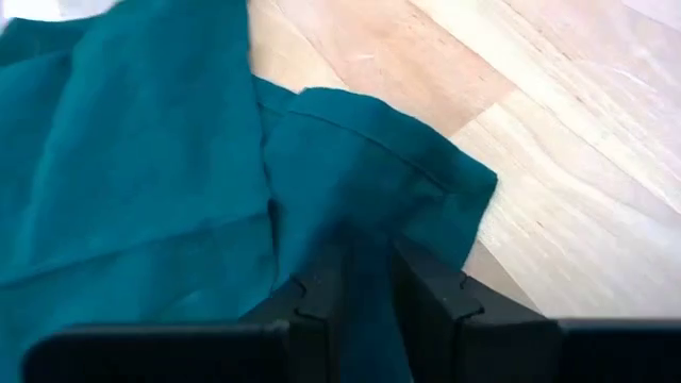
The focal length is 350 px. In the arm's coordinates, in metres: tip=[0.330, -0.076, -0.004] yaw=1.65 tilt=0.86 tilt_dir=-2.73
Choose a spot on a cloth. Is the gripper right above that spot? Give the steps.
Cloth: pixel (185, 171)
Spot straight below the gripper: (379, 256)
Error right in the picture: about -0.083 m
Error up in the picture: about 0.043 m
Picture right, in the arm's axes = (cos(yaw), sin(yaw)) = (cos(1.65), sin(1.65)) = (-0.079, 0.997)
Picture up, in the arm's axes = (-sin(yaw), cos(yaw)) = (-0.997, -0.079)
Move = error right * picture right + error up * picture up = -0.083 * (-0.079, 0.997) + 0.043 * (-0.997, -0.079) = (-0.036, -0.086) m
Goal = tip + move = (0.330, -0.076) + (-0.036, -0.086) = (0.294, -0.162) m
Length of the move = sqrt((-0.036)^2 + (-0.086)^2) = 0.093 m
Lined up (within 0.02 m)? 0.093 >= 0.02, so no
